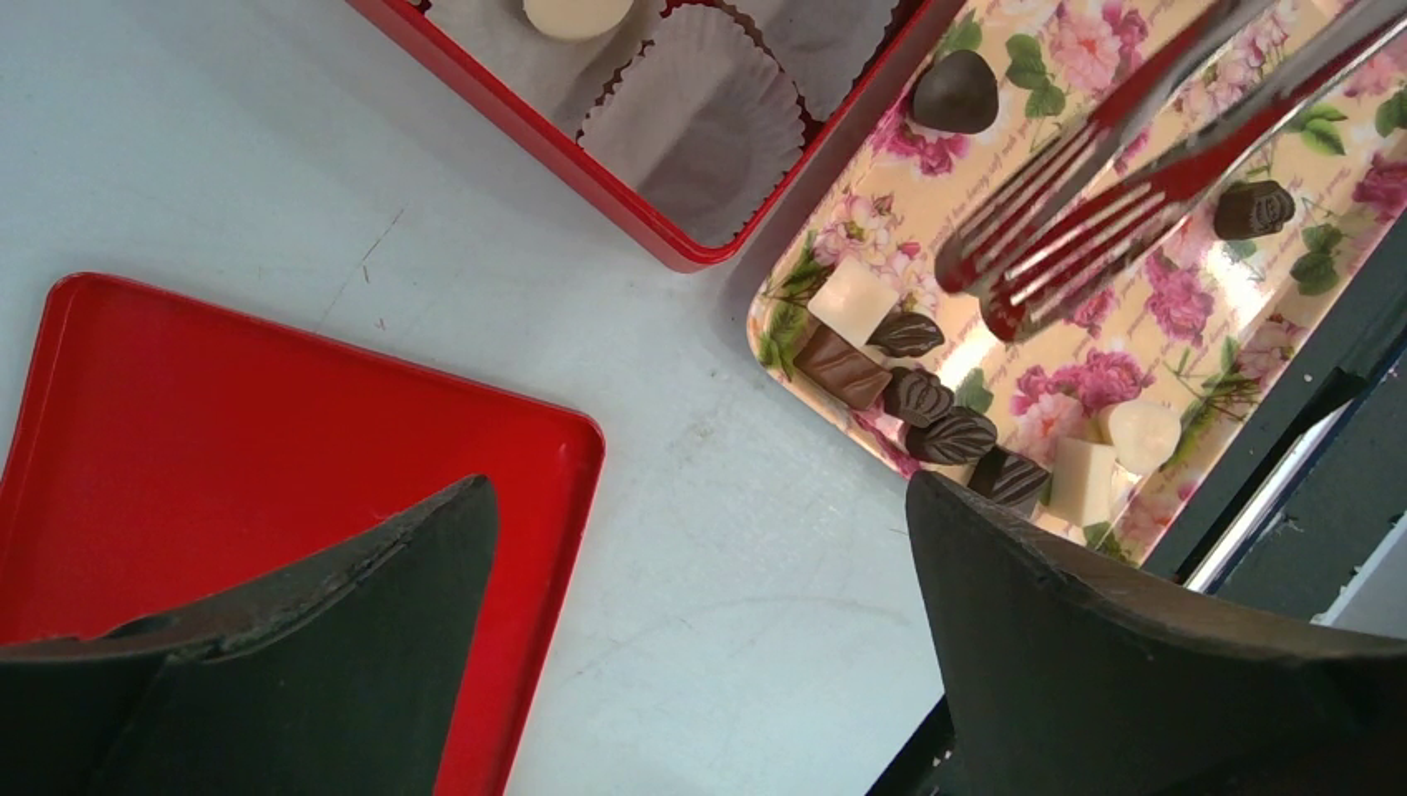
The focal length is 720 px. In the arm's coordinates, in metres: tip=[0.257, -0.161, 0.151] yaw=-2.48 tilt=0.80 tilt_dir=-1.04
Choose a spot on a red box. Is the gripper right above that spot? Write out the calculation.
Red box: at (647, 219)
Spot straight below the gripper: (655, 410)
Error right in the picture ≈ -0.005 m
Error up in the picture ≈ 0.067 m
Picture right, in the arm's axes = (cos(yaw), sin(yaw)) = (cos(-2.48), sin(-2.48)) = (-0.789, -0.614)
Picture up, in the arm's axes = (-sin(yaw), cos(yaw)) = (0.614, -0.789)
Move = error right * picture right + error up * picture up = -0.005 * (-0.789, -0.614) + 0.067 * (0.614, -0.789) = (0.045, -0.050) m
Goal = tip + move = (0.257, -0.161) + (0.045, -0.050) = (0.302, -0.211) m
Distance to move = sqrt(0.045^2 + (-0.050)^2) = 0.067 m
Lined up (within 0.02 m)? 0.067 >= 0.02, so no
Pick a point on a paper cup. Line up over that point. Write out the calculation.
Paper cup: at (691, 131)
Spot straight below the gripper: (655, 410)
Error right in the picture ≈ 0.015 m
Error up in the picture ≈ 0.109 m
Picture right, in the arm's axes = (cos(yaw), sin(yaw)) = (cos(-2.48), sin(-2.48)) = (-0.789, -0.614)
Picture up, in the arm's axes = (-sin(yaw), cos(yaw)) = (0.614, -0.789)
Move = error right * picture right + error up * picture up = 0.015 * (-0.789, -0.614) + 0.109 * (0.614, -0.789) = (0.055, -0.095) m
Goal = tip + move = (0.257, -0.161) + (0.055, -0.095) = (0.312, -0.256) m
Distance to move = sqrt(0.055^2 + (-0.095)^2) = 0.110 m
Lined up before moving (within 0.02 m)? 0.110 >= 0.02, so no
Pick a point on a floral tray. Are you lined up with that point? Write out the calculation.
Floral tray: at (1185, 339)
Spot straight below the gripper: (655, 410)
Error right in the picture ≈ 0.240 m
Error up in the picture ≈ 0.027 m
Picture right, in the arm's axes = (cos(yaw), sin(yaw)) = (cos(-2.48), sin(-2.48)) = (-0.789, -0.614)
Picture up, in the arm's axes = (-sin(yaw), cos(yaw)) = (0.614, -0.789)
Move = error right * picture right + error up * picture up = 0.240 * (-0.789, -0.614) + 0.027 * (0.614, -0.789) = (-0.173, -0.169) m
Goal = tip + move = (0.257, -0.161) + (-0.173, -0.169) = (0.084, -0.330) m
Distance to move = sqrt((-0.173)^2 + (-0.169)^2) = 0.242 m
Lined up (within 0.02 m)? 0.242 >= 0.02, so no
